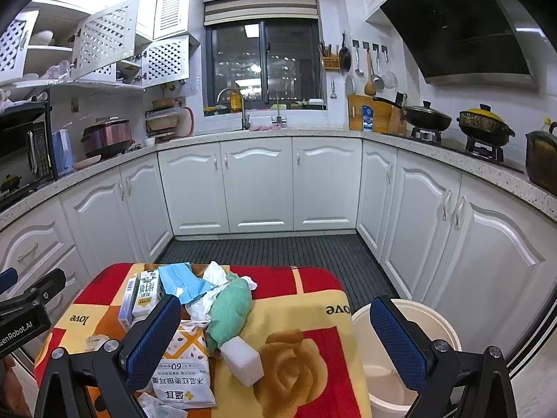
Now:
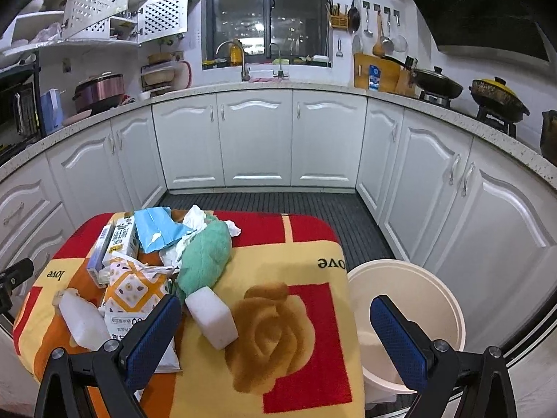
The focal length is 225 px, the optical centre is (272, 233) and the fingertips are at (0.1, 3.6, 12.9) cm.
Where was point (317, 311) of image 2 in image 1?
[327, 351]
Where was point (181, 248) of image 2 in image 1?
[208, 303]
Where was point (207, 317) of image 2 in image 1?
[240, 361]
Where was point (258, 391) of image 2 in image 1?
out of view
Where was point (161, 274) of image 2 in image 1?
[198, 327]
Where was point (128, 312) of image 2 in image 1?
[168, 359]
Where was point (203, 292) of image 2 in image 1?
[235, 341]
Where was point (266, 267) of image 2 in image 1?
[282, 316]
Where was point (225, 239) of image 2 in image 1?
[246, 294]
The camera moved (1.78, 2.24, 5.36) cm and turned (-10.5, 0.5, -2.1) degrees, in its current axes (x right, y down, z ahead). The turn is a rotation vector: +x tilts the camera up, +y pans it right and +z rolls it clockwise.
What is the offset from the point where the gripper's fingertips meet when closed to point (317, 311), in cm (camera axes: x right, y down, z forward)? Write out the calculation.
In image 1: (327, 351)
Lens distortion: too large to triangulate
Depth by eye ≈ 25.3 cm
Right of the camera ≈ 5.2 cm
Down from the camera ≈ 9.3 cm
From the fingertips = (right, down, depth) − fingertips = (5.2, 9.3, 25.3) − (0.1, 3.6, 12.9) = (5.1, 5.7, 12.4) cm
Between the fingers? no
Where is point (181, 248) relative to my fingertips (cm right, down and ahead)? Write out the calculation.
In image 1: (208, 303)
Lens distortion: small
Corrected for the turn = (208, 303) rotated by (10.5, -0.5, 2.1) degrees = (207, 258)
Shift in x = 207 − 181 = 26 px
Pixels from centre = 207 − 272 = -65 px
Depth = (focal length × move right − pixels from centre × move ahead) ÷ shift = (225 × 1.78 − (-65) × 5.36) ÷ 26 = (400.5 − (-348.4)) ÷ 26 = 748.9 ÷ 26 = 28.8 cm
Right of the camera ≈ -12.4 cm
Down from the camera ≈ 2.0 cm
From the fingertips = (right, down, depth) − fingertips = (-12.4, 2.0, 28.8) − (0.1, 3.6, 12.9) = (-12.5, -1.6, 15.9) cm
Between the fingers? no
